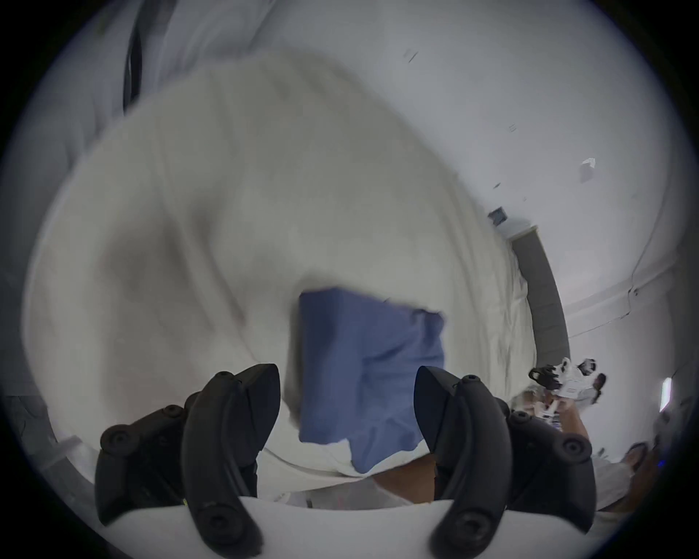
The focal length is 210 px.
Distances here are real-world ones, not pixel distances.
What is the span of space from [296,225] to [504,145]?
1300 millimetres

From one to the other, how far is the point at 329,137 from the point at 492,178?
125.8cm

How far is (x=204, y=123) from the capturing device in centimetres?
15.8

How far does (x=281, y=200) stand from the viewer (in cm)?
20.0

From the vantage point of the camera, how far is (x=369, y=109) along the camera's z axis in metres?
0.444

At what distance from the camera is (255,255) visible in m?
0.180

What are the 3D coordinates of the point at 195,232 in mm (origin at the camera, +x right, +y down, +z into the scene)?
(-140, -43, 150)

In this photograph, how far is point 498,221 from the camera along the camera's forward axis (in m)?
1.323

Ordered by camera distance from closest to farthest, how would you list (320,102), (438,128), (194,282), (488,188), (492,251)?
(194,282), (320,102), (492,251), (438,128), (488,188)

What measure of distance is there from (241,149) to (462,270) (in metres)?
0.486

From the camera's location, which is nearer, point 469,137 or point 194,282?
point 194,282

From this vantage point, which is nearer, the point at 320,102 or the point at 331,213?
the point at 331,213

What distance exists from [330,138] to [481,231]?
0.733 m

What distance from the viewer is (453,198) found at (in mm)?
606

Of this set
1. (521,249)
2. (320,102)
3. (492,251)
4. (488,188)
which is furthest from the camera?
(521,249)

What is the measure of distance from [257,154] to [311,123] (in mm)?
133

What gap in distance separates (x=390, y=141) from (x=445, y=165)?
20.34 inches

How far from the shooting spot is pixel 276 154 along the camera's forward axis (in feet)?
0.686

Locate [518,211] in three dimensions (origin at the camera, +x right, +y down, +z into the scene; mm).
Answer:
(1296, -529, 1181)

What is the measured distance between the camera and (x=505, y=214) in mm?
1249

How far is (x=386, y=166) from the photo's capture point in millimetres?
363

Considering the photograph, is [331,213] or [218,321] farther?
[331,213]

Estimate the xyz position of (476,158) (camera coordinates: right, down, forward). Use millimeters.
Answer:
(732, -707, 913)
